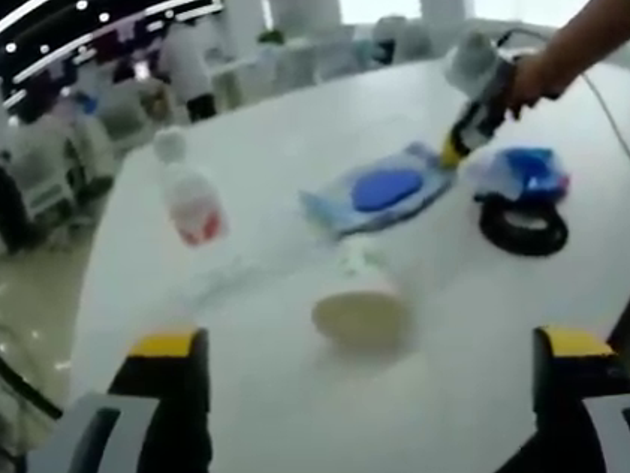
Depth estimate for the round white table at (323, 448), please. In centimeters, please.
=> approx. 19.5 centimeters
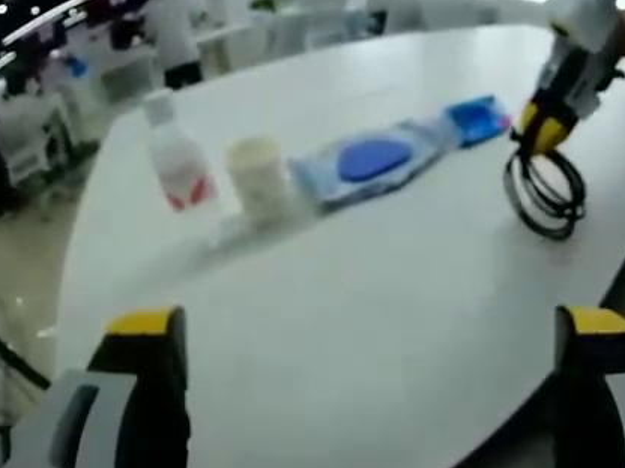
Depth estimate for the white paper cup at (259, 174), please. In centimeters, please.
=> approx. 32.4 centimeters
